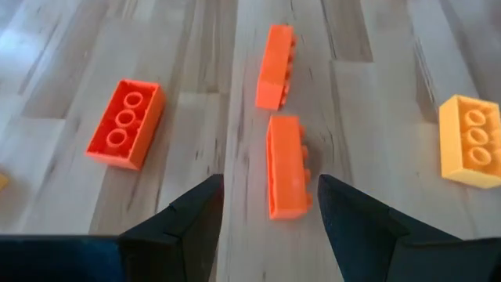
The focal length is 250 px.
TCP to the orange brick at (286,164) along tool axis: 5.1cm
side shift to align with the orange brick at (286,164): Right: 1.1cm
